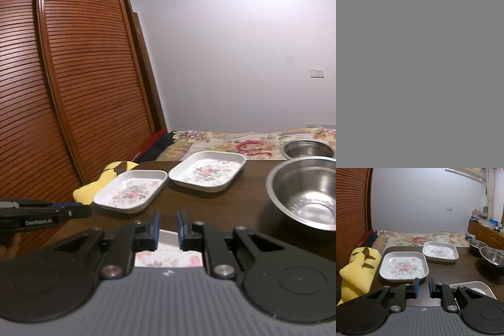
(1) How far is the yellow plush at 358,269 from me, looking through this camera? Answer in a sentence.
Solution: It's about 369mm away.
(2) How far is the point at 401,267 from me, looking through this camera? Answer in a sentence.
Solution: It's about 306mm away.
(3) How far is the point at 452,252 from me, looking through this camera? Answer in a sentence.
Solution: It's about 421mm away.
